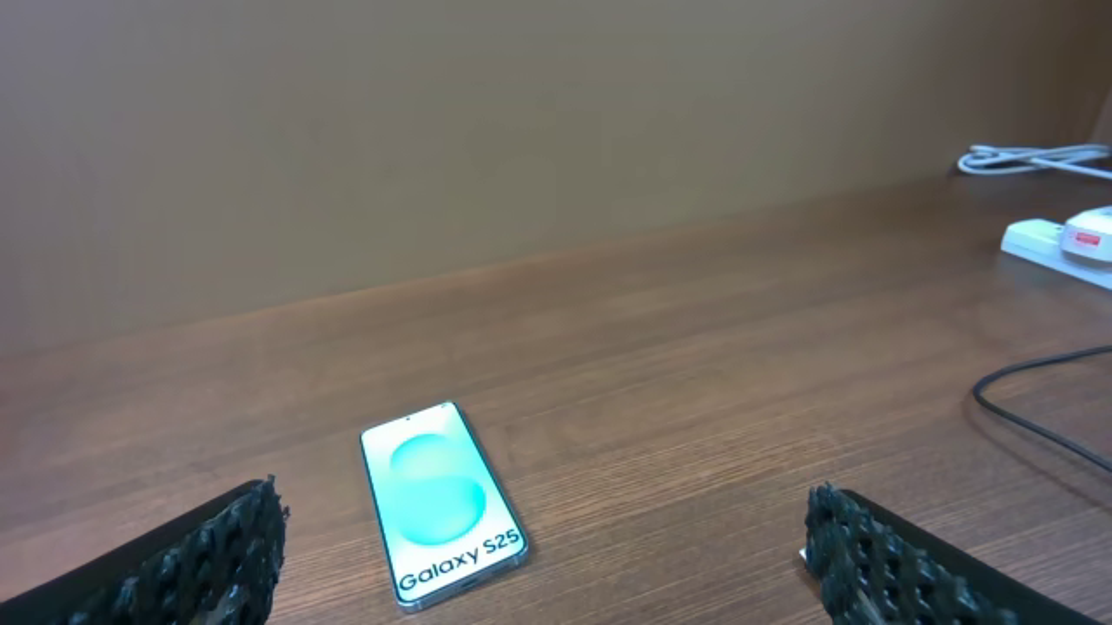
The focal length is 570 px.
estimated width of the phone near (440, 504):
6.8 centimeters
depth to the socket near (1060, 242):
50.5 centimeters
